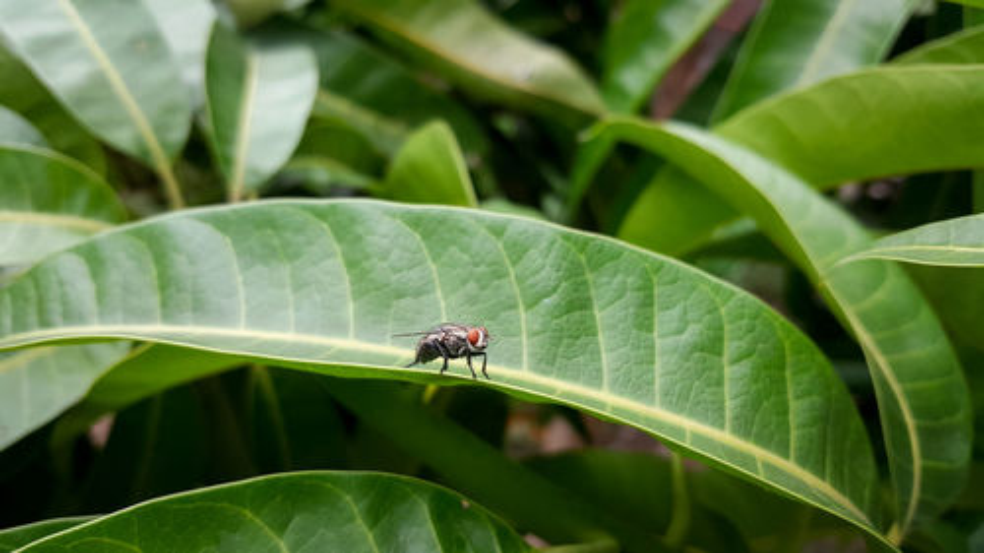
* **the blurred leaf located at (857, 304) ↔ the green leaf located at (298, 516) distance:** 0.06 metres
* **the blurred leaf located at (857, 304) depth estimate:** 0.12 metres
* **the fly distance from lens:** 0.11 metres
